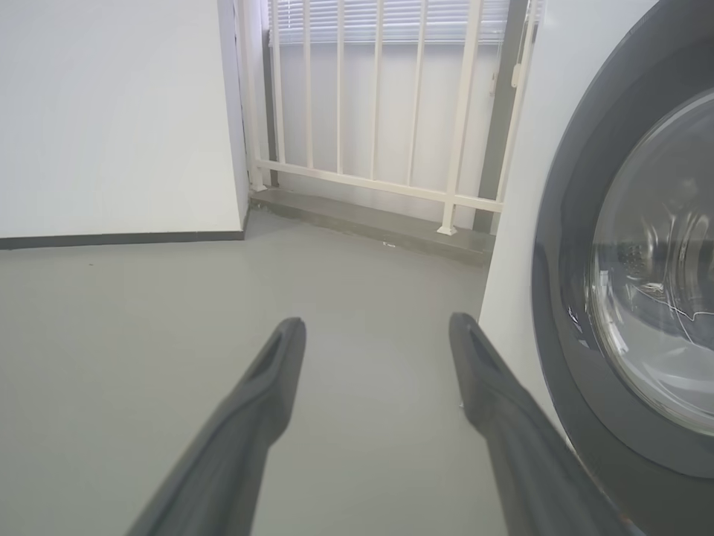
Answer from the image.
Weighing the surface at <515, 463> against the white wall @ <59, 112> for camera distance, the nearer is the surface at <515, 463>.
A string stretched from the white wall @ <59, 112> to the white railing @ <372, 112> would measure 47.0 inches.
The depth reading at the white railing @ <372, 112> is 64.2 inches.
